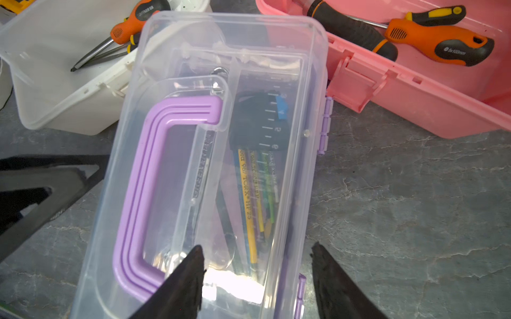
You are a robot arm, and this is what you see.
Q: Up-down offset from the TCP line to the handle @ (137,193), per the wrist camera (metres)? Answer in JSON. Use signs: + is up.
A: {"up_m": 0.014}
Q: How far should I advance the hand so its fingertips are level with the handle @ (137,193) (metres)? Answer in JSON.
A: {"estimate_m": 0.033}
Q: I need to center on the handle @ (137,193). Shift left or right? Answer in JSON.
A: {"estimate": "left"}
